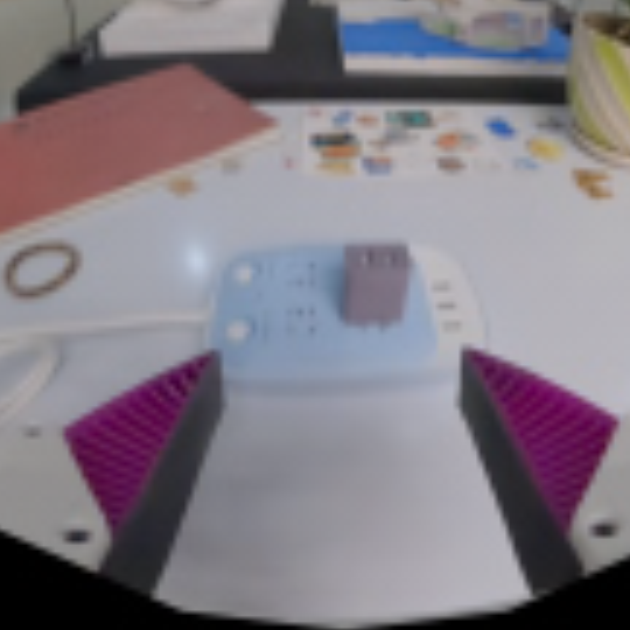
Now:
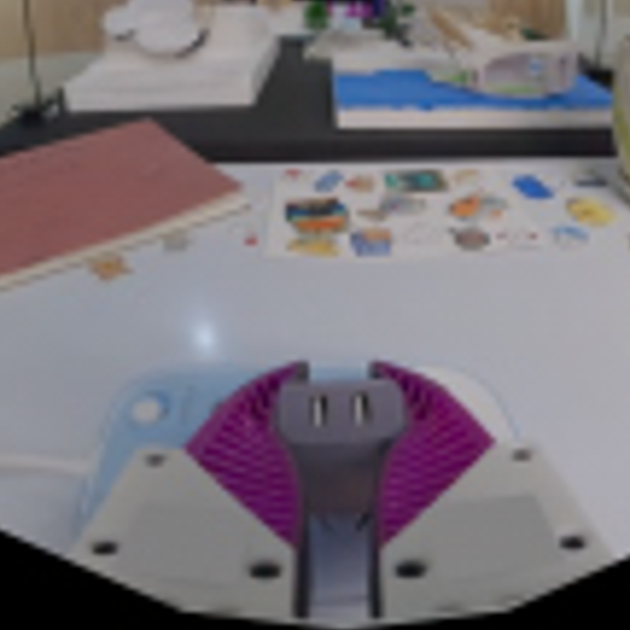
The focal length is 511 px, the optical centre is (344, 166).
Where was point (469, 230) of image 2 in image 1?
[450, 159]
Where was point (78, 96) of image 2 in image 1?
[112, 41]
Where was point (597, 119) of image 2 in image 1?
[563, 71]
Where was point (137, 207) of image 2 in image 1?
[196, 139]
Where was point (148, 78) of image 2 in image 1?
[176, 25]
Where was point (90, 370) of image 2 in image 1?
[186, 258]
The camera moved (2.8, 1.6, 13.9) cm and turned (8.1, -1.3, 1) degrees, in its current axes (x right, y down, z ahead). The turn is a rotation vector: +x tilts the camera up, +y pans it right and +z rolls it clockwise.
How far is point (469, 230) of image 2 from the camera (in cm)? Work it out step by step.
Match in image 1: (450, 159)
Lens distortion: small
With the camera's turn undone = (450, 159) rotated by (-8.1, 1.3, -1) degrees = (464, 230)
Shift in x = 464 − 469 = -5 px, too small to triangulate
Estimated depth ≈ 40.4 cm
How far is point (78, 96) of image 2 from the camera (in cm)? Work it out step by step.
Match in image 1: (112, 41)
Lens distortion: too large to triangulate
Estimated depth ≈ 78.9 cm
